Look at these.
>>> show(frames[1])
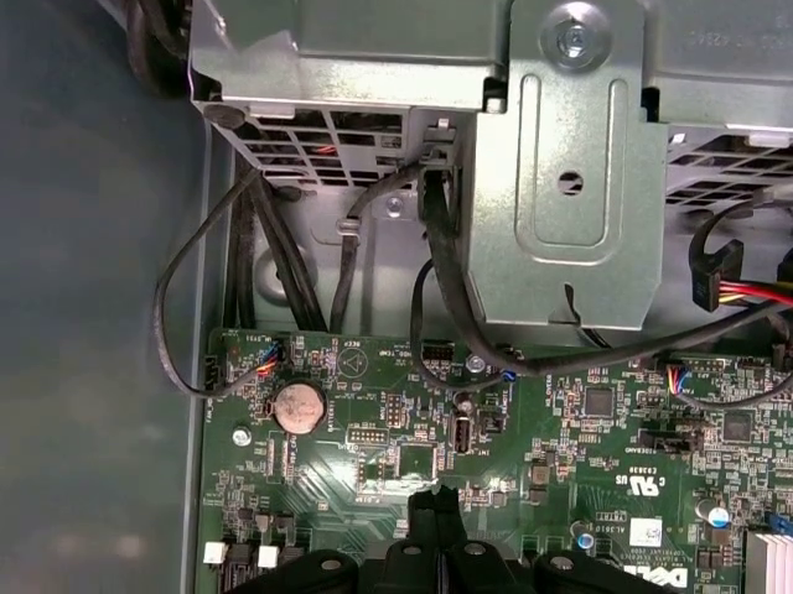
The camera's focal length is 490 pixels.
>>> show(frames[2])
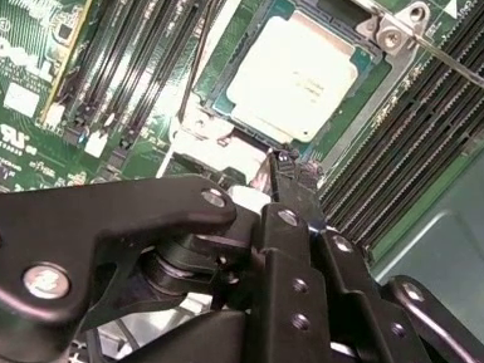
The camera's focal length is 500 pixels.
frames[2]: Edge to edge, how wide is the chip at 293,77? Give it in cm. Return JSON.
{"result_cm": 4.3}
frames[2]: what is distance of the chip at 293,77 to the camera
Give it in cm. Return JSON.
{"result_cm": 19.8}
